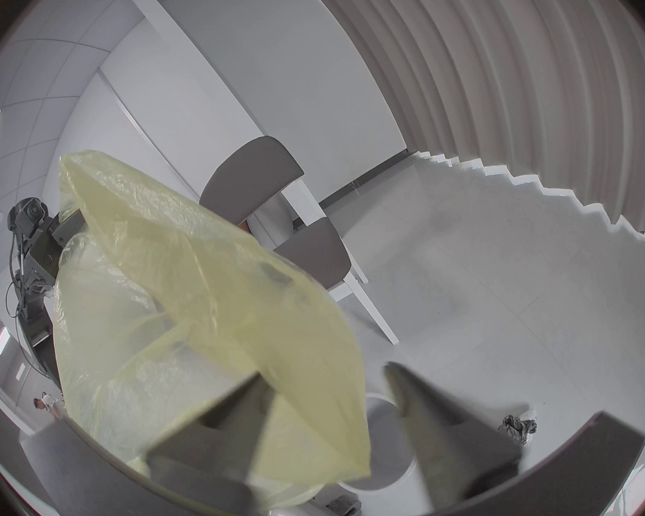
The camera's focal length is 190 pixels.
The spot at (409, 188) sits 1.430 metres from the camera.
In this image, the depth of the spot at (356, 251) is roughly 1.225 metres.
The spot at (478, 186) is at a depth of 0.980 metres.
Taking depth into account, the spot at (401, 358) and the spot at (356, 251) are 0.737 metres apart.
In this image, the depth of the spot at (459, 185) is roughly 1.092 metres.
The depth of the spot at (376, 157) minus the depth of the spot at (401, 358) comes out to 1.254 metres.
